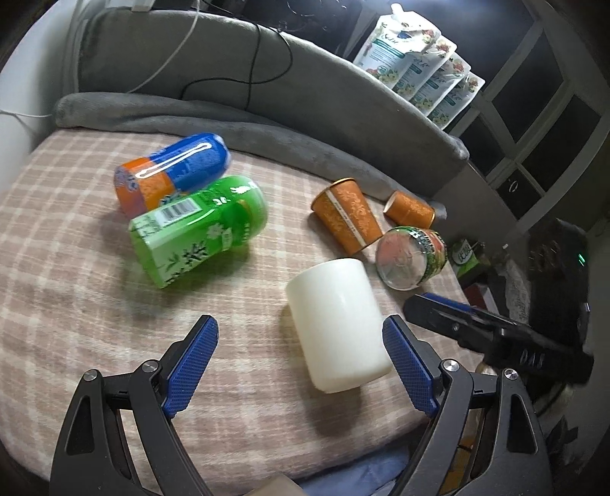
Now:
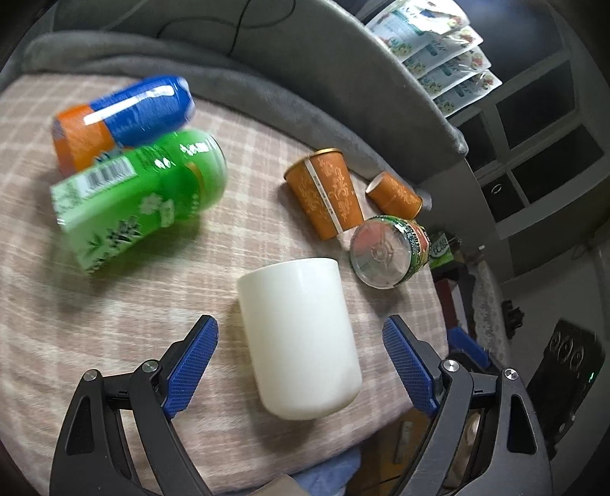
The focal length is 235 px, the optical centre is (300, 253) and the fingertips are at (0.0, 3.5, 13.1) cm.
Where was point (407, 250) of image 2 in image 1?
[422, 251]
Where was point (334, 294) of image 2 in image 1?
[362, 288]
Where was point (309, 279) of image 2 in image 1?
[339, 274]
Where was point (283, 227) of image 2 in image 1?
[316, 248]
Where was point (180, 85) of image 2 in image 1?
[217, 140]
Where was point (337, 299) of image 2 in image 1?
[365, 291]
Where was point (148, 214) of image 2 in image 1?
[213, 239]
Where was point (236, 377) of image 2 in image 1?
[290, 368]
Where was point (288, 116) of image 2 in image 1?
[305, 156]
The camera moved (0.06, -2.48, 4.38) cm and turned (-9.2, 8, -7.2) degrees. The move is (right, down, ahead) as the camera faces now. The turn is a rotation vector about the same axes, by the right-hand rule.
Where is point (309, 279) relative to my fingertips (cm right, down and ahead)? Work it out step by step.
In image 1: (339, 274)
Lens distortion: small
Corrected for the turn = (339, 274) rotated by (9.2, -8, 7.2) degrees = (305, 239)
Shift in y = 239 - 279 = -40 px
Pixels from centre = 239 - 253 = -14 px
Depth = (focal length × move down - pixels from centre × move ahead) / shift = (235 × (-2.48) - (-14) × 4.38) / (-40) = (-582.8 - (-61.32)) / (-40) = -521.48 / (-40) = 13.0 cm
Right of the camera = (x - centre x) × depth / focal length = (309 - 300) × 13.0 / 235 = 0.5 cm
Down from the camera = (y - centre y) × depth / focal length = (279 - 253) × 13.0 / 235 = 1.4 cm
From the fingertips = (right, down, depth) - fingertips = (0.5, 1.4, 13.0) - (0.0, 3.5, 13.1) = (0.5, -2.1, -0.1) cm
Between the fingers? no
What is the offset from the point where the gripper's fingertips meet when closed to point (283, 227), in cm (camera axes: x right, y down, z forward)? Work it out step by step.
In image 1: (316, 248)
Lens distortion: small
Corrected for the turn = (316, 248) rotated by (9.2, -8, 7.2) degrees = (286, 210)
Shift in y = 210 - 227 = -17 px
Pixels from centre = 210 - 253 = -43 px
Depth = (focal length × move down - pixels from centre × move ahead) / shift = (235 × (-2.48) - (-43) × 4.38) / (-17) = (-582.8 - (-188.34)) / (-17) = -394.46 / (-17) = 23.2 cm
Right of the camera = (x - centre x) × depth / focal length = (283 - 300) × 23.2 / 235 = -1.7 cm
Down from the camera = (y - centre y) × depth / focal length = (227 - 253) × 23.2 / 235 = -2.6 cm
From the fingertips = (right, down, depth) - fingertips = (-1.7, -2.6, 23.2) - (0.0, 3.5, 13.1) = (-1.7, -6.1, 10.1) cm
Between the fingers? no
